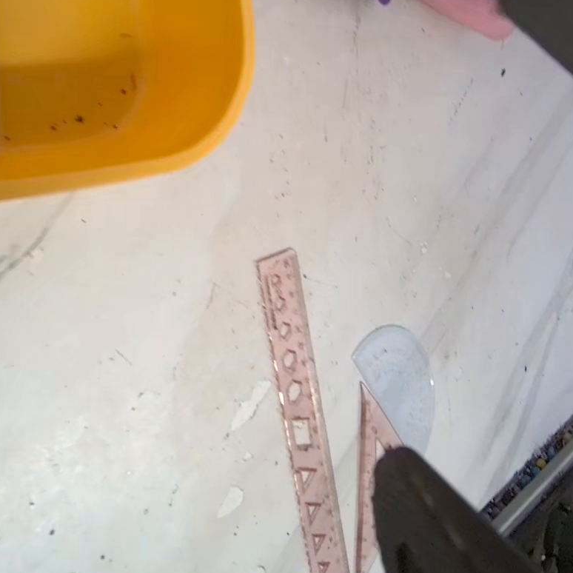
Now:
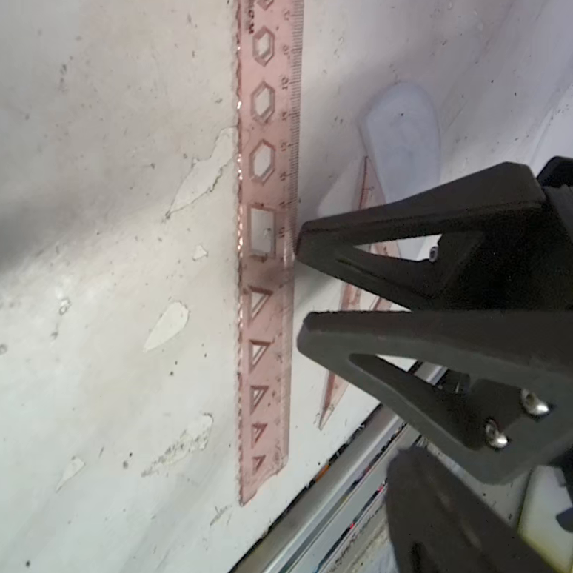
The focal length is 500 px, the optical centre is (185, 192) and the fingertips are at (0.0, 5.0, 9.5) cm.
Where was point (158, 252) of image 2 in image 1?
[222, 456]
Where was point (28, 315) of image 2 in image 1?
[158, 493]
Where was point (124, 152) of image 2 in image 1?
[203, 403]
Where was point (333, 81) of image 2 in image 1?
[327, 340]
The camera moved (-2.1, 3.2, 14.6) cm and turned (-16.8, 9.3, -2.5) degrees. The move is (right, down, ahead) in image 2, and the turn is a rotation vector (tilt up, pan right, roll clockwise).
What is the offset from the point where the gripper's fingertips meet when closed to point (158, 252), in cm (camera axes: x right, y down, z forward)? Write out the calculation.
Same point in image 1: (222, 456)
Lens distortion: small, but non-square pixels can throw off triangulation
Depth by eye ≈ 14.5 cm
Right of the camera = (x - centre x) · depth / focal length = (158 - 185) · 14.5 / 500 = -0.8 cm
Down from the camera = (y - centre y) · depth / focal length = (252 - 192) · 14.5 / 500 = 1.7 cm
Offset = (right, down, depth) - fingertips = (-0.8, 1.7, 14.5) - (0.0, 5.0, 9.5) = (-0.8, -3.3, 5.0) cm
Between the fingers? no
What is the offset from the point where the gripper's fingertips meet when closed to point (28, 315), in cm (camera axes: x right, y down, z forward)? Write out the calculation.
Same point in image 1: (158, 493)
Lens distortion: small
Corrected for the turn = (158, 493) rotated by (16.8, -9.3, 2.5) degrees = (74, 320)
Disparity in x = 74 - 28 = 46 px
Pixels from centre = 74 - 185 = -111 px
Depth = (focal length · move right - pixels from centre · move ahead) / disparity = (500 · (-2.1) - (-111) · 14.6) / 46 = (-1050 - (-1620.6)) / 46 = 570.6 / 46 = 12.4 cm
Right of the camera ≈ -3.9 cm
Down from the camera ≈ 2.8 cm
Offset = (right, down, depth) - fingertips = (-3.9, 2.8, 12.4) - (0.0, 5.0, 9.5) = (-3.9, -2.2, 2.9) cm
Between the fingers? no
